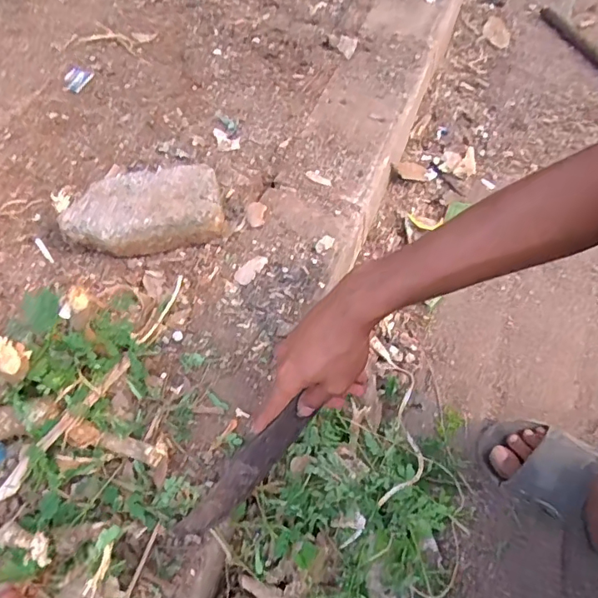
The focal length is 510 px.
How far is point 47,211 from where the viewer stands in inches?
30.08

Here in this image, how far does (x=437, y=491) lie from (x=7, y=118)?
91.5 cm

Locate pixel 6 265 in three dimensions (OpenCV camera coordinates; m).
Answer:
(-0.397, -0.046, 0.692)

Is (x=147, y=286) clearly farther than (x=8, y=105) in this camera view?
No

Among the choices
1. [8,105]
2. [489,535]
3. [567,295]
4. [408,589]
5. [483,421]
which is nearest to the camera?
[408,589]

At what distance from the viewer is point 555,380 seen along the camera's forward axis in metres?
0.686

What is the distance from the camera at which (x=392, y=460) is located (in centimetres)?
62.4

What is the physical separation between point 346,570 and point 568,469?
0.879ft

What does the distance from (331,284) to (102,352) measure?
290 mm

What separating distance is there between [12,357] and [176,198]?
0.935ft

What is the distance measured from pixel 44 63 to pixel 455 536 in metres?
1.071

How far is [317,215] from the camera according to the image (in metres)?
0.721

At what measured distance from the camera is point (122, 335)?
56.3 cm

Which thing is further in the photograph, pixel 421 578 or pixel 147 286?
pixel 147 286

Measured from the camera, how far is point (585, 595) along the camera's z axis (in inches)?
21.77

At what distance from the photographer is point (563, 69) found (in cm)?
104.6

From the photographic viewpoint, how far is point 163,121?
872 millimetres

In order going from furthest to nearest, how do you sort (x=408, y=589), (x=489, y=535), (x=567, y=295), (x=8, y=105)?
1. (x=8, y=105)
2. (x=567, y=295)
3. (x=489, y=535)
4. (x=408, y=589)

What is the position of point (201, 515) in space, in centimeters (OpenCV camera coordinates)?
(-9.4, 21.0, 49.6)

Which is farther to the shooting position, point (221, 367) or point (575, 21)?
point (575, 21)

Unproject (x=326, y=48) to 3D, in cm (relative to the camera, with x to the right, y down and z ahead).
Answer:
(5.1, -46.8, 95.5)

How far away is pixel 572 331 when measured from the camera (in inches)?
28.43

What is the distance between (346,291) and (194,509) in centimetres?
26.7
